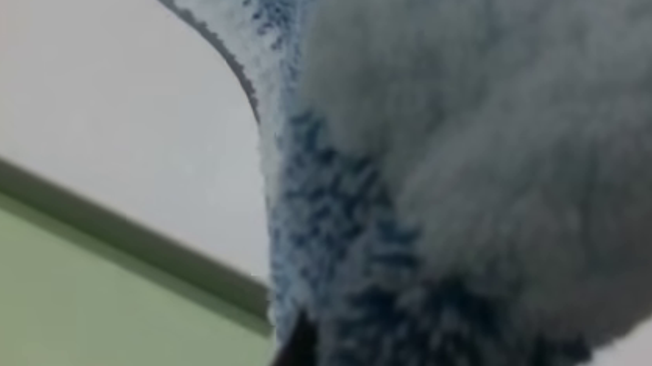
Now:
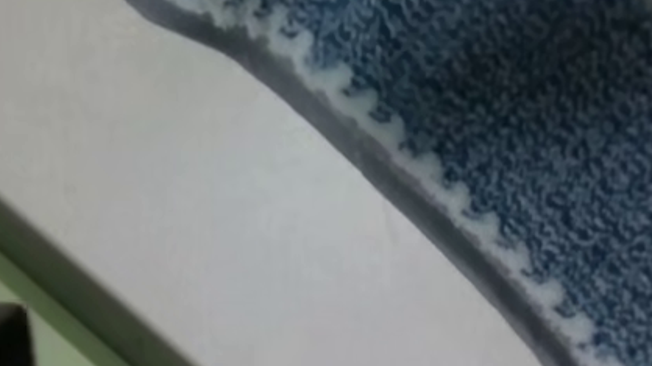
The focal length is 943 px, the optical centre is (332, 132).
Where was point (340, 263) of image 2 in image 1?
[105, 69]
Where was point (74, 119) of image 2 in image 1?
out of view
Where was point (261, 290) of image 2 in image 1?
[67, 109]
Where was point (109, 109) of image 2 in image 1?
out of view
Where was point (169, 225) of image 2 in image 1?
out of view
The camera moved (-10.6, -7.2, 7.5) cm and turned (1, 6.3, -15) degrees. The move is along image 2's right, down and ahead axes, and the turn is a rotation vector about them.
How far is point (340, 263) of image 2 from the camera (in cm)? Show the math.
Match in image 1: (105, 69)
Lens distortion: small
With the camera's turn undone = (105, 69) rotated by (-1, -6.3, 15) degrees = (17, 11)
Disparity in x = 17 − 340 = -323 px
Pixels from centre = 17 − 332 = -315 px
Depth = (focal length × move right − pixels from centre × move ahead) / disparity = (943 × (-10.6) − (-315) × 7.5) / (-323) = (-9995.8 − (-2362.5)) / (-323) = -7633.3 / (-323) = 23.6 cm
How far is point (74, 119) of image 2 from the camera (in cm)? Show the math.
Match in image 1: out of view, so can't triangulate
Depth by eye ≈ 25.7 cm
